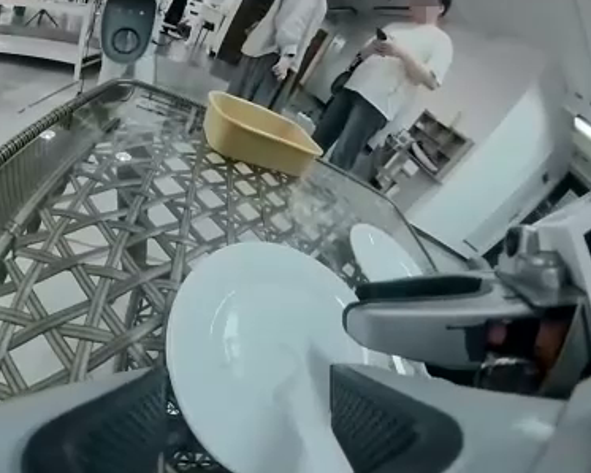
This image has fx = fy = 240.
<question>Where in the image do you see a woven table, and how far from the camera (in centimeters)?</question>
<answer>48,280, 9.0 centimeters</answer>
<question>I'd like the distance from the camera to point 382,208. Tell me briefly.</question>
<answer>From the lens, point 382,208 is about 51.2 centimeters away.</answer>
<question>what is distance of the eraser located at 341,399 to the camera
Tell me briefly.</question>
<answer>I don't see an eraser.</answer>
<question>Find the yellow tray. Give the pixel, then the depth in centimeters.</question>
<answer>259,134, 26.8 centimeters</answer>
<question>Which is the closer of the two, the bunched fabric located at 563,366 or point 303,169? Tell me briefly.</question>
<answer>I can't tell, because I don't see any bunched fabric.</answer>
